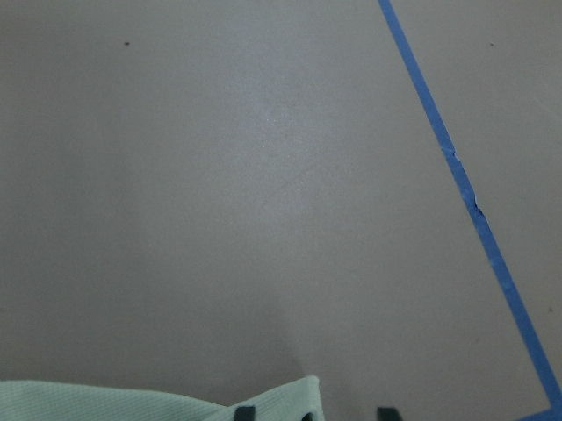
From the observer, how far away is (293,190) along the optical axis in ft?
0.916

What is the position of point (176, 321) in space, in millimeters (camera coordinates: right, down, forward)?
(-64, 67, 243)

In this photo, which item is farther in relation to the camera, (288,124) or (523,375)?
(288,124)

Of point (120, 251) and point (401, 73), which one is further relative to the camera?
point (401, 73)

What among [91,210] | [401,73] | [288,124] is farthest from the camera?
[401,73]

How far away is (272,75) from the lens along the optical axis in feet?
1.025

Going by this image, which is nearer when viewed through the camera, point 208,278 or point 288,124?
point 208,278

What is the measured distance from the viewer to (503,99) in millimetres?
319

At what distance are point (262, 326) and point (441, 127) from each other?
19.6 centimetres

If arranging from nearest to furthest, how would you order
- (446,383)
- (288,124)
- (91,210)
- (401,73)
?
(446,383) < (91,210) < (288,124) < (401,73)

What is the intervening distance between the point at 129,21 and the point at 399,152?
0.768ft

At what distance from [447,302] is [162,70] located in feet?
0.854

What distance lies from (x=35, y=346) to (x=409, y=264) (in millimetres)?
232

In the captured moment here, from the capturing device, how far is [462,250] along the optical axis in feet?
0.893

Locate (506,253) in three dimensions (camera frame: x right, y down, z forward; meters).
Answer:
(0.151, 0.030, 0.273)

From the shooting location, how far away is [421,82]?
320 mm

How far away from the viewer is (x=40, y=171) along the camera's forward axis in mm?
272

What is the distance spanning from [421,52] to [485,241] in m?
0.161

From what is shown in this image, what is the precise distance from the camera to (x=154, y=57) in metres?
0.311

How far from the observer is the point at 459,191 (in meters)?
0.288

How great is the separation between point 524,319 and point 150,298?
0.773 feet

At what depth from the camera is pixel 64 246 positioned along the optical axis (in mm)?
255

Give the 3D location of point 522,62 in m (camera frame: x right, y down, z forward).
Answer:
(0.198, -0.121, 0.333)
